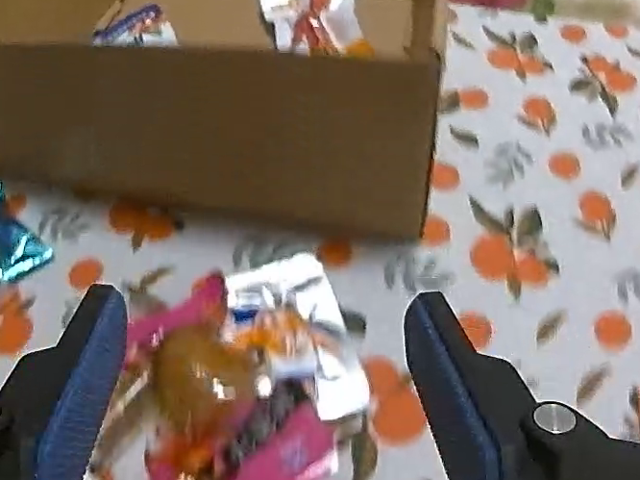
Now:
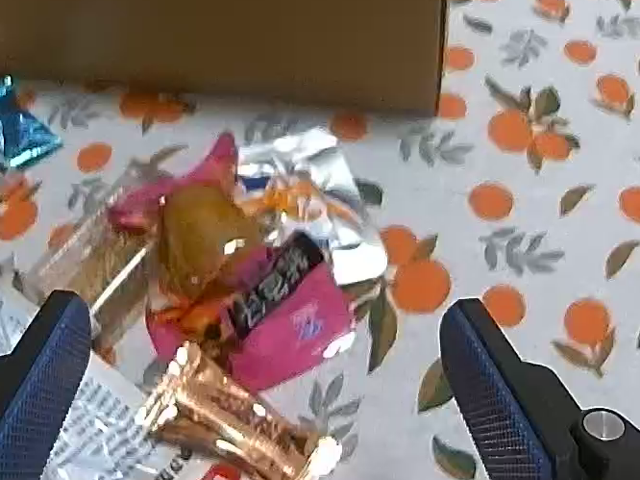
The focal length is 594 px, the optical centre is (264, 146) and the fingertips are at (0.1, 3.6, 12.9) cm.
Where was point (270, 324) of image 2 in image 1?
[259, 458]
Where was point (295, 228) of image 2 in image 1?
[283, 371]
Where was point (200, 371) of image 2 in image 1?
out of view
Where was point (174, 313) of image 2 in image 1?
[170, 454]
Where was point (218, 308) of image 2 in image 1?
[211, 448]
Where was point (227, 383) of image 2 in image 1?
out of view
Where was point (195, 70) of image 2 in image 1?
[184, 191]
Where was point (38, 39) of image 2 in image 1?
[26, 150]
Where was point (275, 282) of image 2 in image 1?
[263, 421]
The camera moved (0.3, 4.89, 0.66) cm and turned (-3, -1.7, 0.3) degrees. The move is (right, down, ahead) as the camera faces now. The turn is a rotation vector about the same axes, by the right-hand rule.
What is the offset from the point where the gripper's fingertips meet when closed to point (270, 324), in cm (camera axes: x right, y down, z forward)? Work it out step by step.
Same point in image 1: (259, 458)
Lens distortion: too large to triangulate
Depth by eye ≈ 22.1 cm
Right of the camera ≈ 0.2 cm
Down from the camera ≈ 6.9 cm
From the fingertips = (right, down, depth) - fingertips = (0.2, 6.9, 22.1) - (0.1, 3.6, 12.9) = (0.1, 3.3, 9.2) cm
Is that point where the fingertips would close? no
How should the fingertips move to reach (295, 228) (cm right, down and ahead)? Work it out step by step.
Same point in image 1: (283, 371)
Lens distortion: too large to triangulate
Depth by eye ≈ 24.5 cm
Right of the camera = (x - centre x) · depth / focal length = (295 - 264) · 24.5 / 594 = 1.3 cm
Down from the camera = (y - centre y) · depth / focal length = (228 - 146) · 24.5 / 594 = 3.4 cm
From the fingertips = (right, down, depth) - fingertips = (1.3, 3.4, 24.5) - (0.1, 3.6, 12.9) = (1.2, -0.2, 11.6) cm
Is that point where the fingertips would close? no
